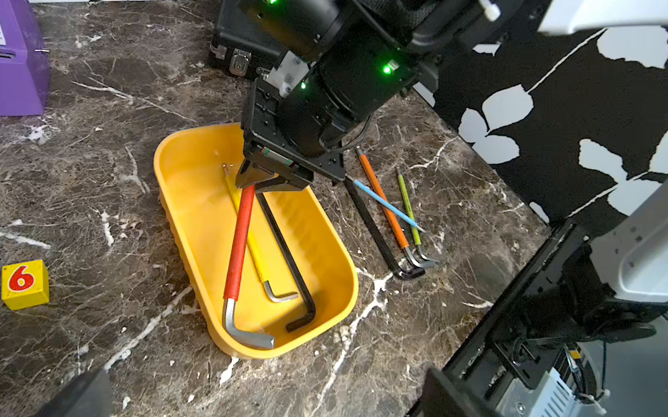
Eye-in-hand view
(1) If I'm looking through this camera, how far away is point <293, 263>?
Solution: 38.8 centimeters.
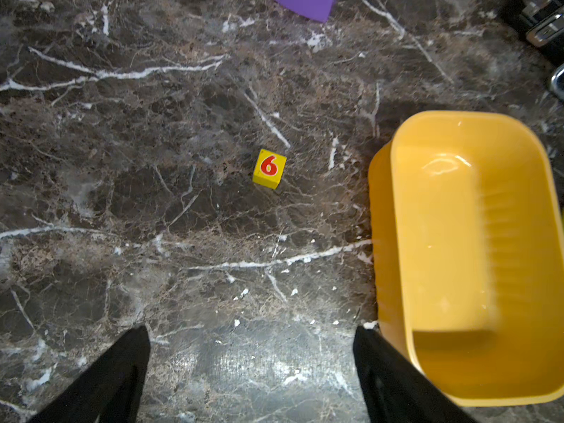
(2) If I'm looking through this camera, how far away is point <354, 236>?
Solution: 28.5 centimeters.
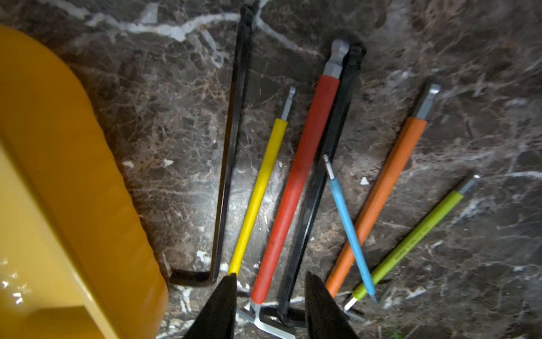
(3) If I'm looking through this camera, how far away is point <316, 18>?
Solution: 11.5 centimeters.
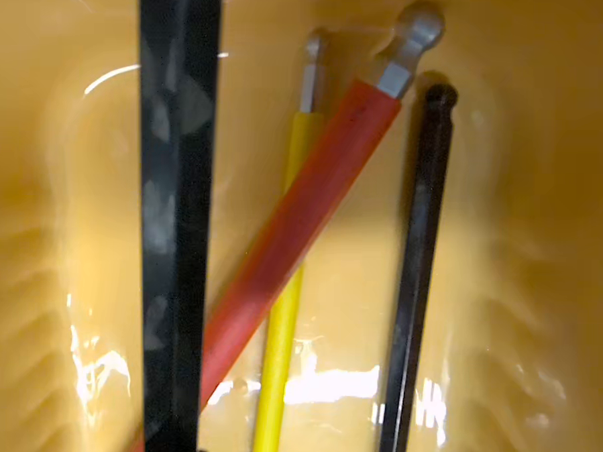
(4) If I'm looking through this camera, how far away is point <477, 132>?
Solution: 14.8 centimeters.
